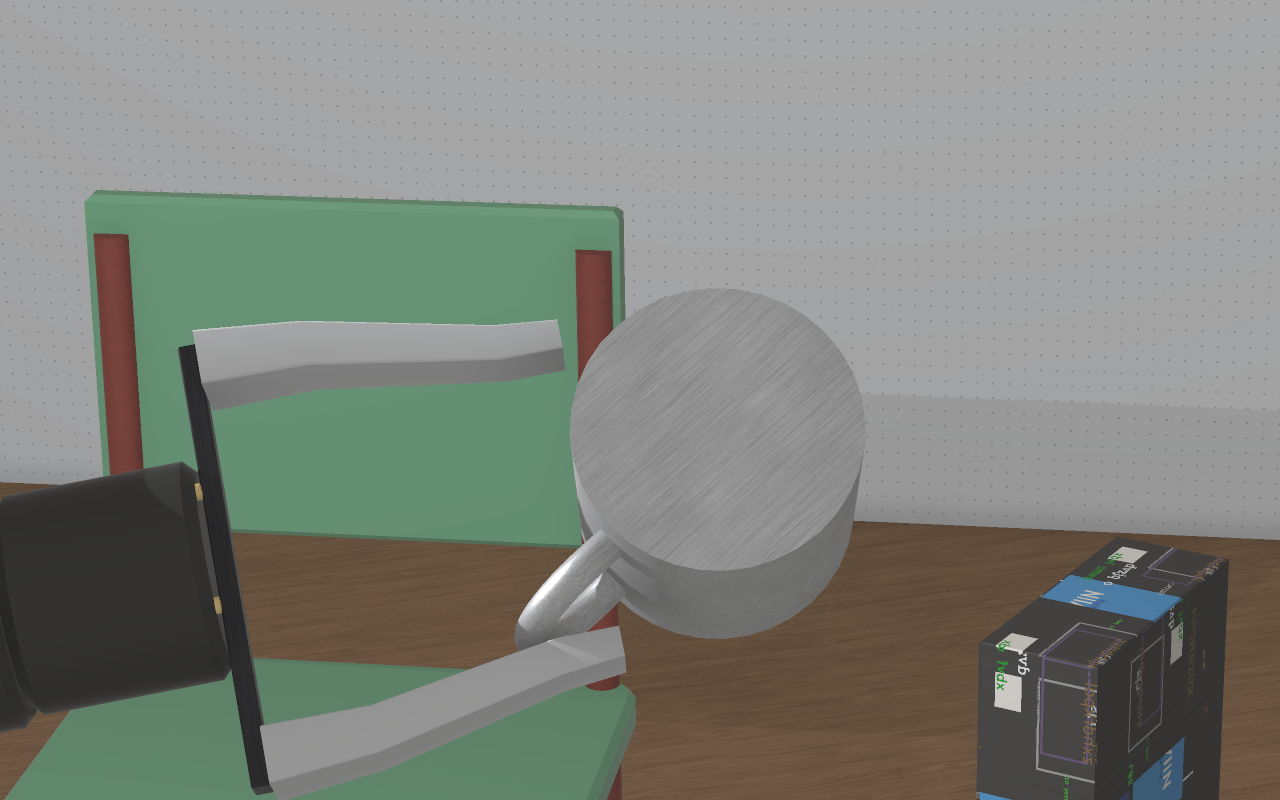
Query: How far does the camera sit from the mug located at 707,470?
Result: About 1016 mm.
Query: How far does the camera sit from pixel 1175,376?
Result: About 4318 mm.
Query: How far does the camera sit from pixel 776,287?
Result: About 4361 mm.
